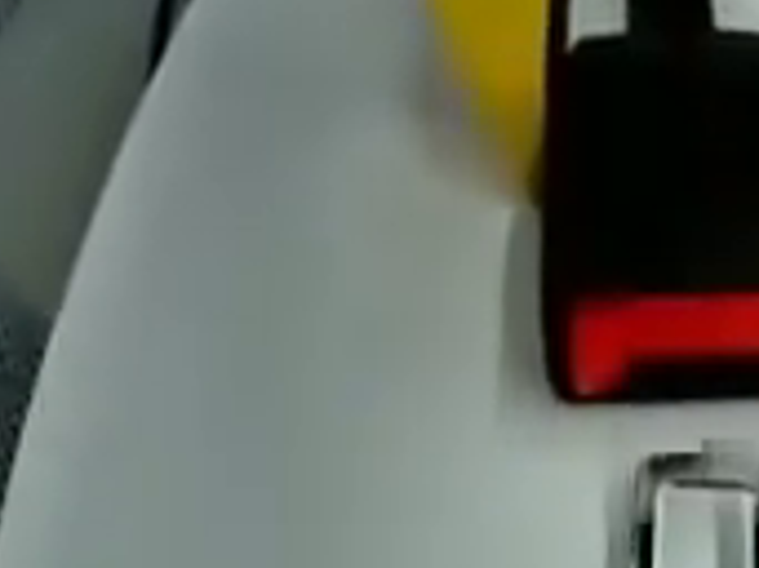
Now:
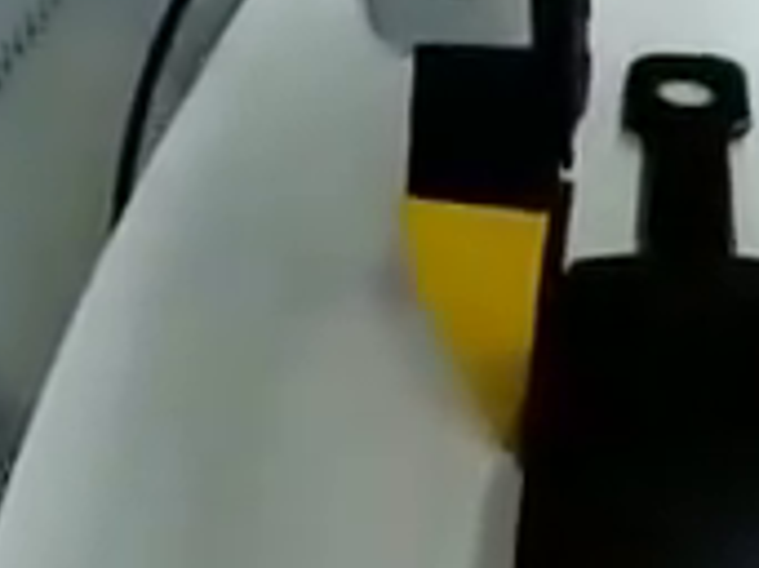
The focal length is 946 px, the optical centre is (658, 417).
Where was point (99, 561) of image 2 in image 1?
[156, 339]
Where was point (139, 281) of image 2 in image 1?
[178, 118]
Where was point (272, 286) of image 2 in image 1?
[302, 104]
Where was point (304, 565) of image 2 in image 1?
[346, 313]
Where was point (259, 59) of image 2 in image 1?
out of view
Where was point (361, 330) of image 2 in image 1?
[385, 128]
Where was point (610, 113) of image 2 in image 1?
out of view
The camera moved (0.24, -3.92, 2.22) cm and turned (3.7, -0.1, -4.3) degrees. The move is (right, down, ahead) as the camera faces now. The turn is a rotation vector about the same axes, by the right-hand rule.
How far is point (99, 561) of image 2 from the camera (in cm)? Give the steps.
Match in image 1: (156, 339)
Lens distortion: too large to triangulate
Depth ≈ 15.2 cm
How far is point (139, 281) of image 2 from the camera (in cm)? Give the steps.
Match in image 1: (178, 118)
Lens distortion: too large to triangulate
Depth ≈ 18.6 cm
